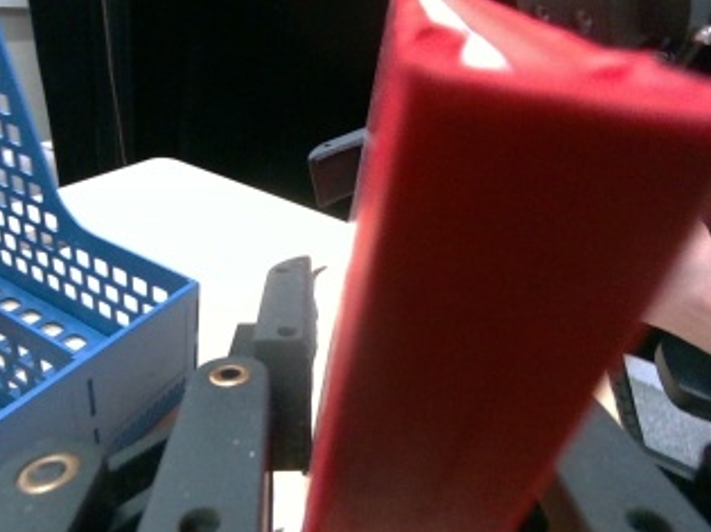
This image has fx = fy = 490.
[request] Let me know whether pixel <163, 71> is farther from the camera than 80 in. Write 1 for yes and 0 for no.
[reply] 0
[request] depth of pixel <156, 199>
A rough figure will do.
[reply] 22 in
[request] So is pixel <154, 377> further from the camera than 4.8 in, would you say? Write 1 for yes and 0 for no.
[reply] 1
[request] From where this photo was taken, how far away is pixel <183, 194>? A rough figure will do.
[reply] 23 in
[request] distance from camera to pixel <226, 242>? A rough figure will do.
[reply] 20 in
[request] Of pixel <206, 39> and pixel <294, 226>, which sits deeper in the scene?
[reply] Pixel <206, 39>
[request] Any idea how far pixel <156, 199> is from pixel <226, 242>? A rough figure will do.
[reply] 5 in
